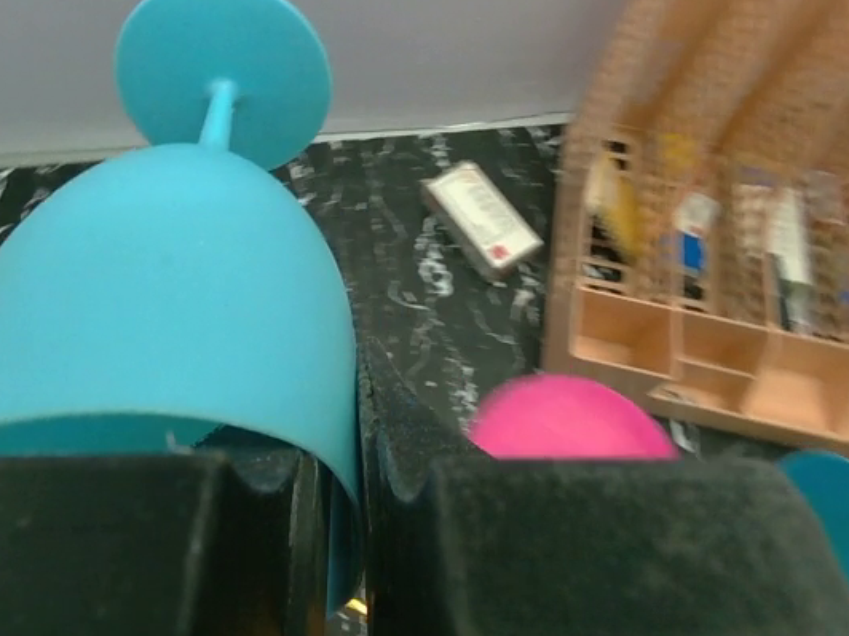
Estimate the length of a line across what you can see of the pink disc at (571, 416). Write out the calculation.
True span ≈ 6.3 cm
Edges: (476, 416), (650, 416)
Span in pixels = 650 - 476 = 174 px
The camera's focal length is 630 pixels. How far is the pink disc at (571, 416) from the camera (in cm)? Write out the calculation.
Distance = focal length · true span / span in pixels = 630 · 6.3 / 174 = 22.8 cm
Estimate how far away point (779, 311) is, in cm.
54.8
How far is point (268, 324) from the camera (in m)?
0.095
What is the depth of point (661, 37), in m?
0.566
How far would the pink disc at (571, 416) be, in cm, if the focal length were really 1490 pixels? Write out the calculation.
Distance = focal length · true span / span in pixels = 1490 · 6.3 / 174 = 53.9 cm
